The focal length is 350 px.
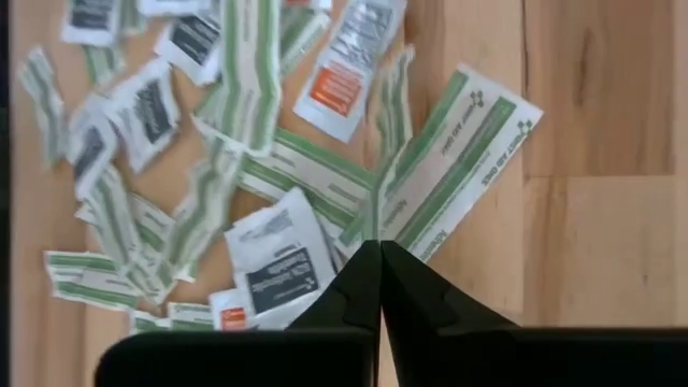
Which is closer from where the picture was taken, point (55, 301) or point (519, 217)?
point (519, 217)

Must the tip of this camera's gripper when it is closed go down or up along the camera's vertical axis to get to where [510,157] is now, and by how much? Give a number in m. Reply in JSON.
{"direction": "up", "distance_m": 0.032}

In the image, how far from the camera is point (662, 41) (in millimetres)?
111

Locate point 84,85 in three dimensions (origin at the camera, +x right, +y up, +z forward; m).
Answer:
(-0.179, 0.074, 0.234)

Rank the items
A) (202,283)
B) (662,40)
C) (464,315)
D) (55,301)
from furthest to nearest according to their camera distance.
(55,301) → (202,283) → (662,40) → (464,315)

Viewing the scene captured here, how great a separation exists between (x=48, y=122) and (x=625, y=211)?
0.344 meters

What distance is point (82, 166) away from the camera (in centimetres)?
23.0

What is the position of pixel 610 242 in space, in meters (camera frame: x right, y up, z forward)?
(0.089, -0.016, 0.116)

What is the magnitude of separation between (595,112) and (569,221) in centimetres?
3.9

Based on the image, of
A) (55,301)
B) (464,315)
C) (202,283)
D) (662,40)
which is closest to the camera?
(464,315)

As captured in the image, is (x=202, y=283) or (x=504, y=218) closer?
(x=504, y=218)

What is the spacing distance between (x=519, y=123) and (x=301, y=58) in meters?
0.100

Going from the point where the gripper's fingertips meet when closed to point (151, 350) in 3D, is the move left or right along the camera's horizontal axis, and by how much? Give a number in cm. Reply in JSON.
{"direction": "left", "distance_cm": 3.0}

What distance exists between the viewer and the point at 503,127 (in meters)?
0.129

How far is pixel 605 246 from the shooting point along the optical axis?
117 millimetres

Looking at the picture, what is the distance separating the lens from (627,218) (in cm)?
11.5

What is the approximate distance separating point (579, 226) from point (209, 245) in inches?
6.68

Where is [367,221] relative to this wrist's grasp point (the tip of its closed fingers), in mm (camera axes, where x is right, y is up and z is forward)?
(-2, 6, 41)

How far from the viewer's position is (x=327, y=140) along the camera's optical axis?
0.522 feet

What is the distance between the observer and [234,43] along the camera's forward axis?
178mm

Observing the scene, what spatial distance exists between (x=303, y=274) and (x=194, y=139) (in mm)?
98

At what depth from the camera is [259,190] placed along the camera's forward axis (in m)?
0.174

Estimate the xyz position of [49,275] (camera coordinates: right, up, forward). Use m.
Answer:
(-0.216, -0.059, 0.249)

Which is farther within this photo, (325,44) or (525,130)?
(325,44)

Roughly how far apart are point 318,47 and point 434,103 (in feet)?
0.202

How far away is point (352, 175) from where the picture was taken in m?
0.153

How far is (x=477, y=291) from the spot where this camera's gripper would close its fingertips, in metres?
0.050
